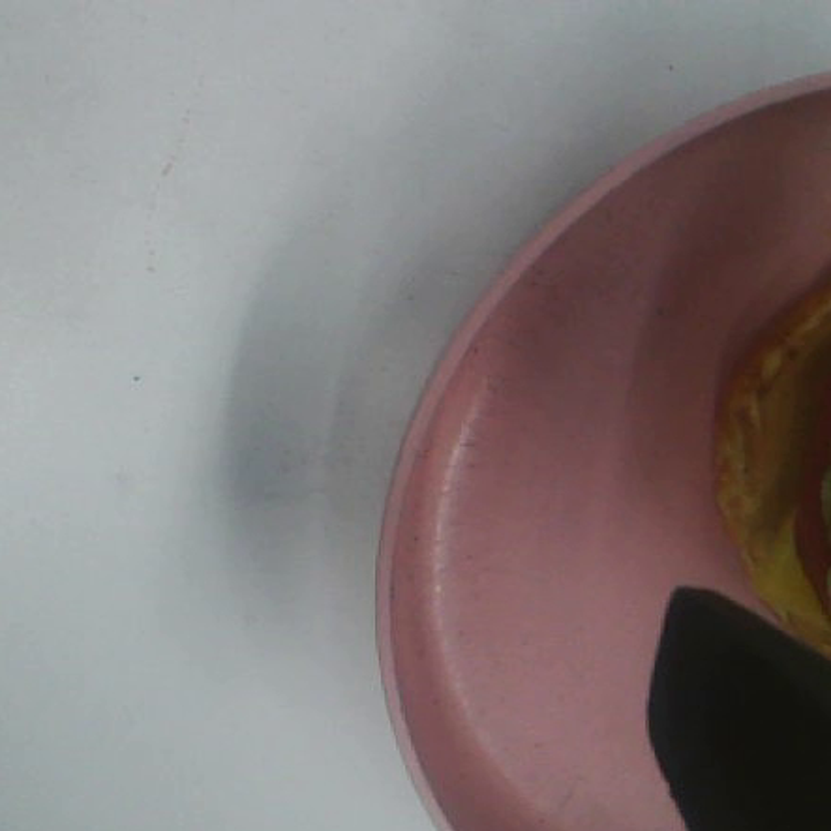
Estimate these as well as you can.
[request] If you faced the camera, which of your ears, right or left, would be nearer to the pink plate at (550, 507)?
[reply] left
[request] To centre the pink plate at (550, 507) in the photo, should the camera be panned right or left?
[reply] right
